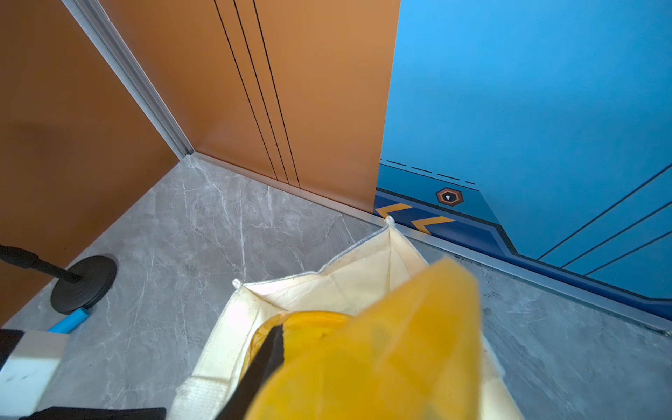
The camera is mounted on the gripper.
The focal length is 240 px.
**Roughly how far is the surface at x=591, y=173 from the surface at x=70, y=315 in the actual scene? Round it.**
88 cm.

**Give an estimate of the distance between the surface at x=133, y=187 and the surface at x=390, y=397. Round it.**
81 cm.

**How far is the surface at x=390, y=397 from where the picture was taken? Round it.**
7 cm.

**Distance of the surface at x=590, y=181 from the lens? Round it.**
31 cm.

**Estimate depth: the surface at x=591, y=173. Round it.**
30 cm.

